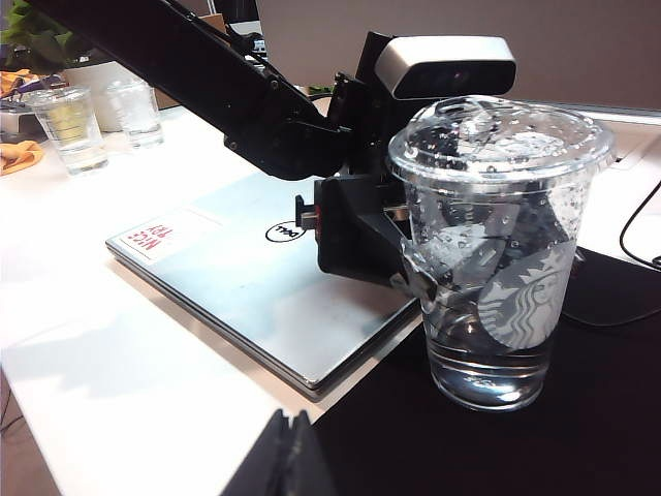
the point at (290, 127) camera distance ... 0.331 m
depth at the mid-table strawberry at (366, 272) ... No mid-table strawberry in this image
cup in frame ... Y
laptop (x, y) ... (259, 300)
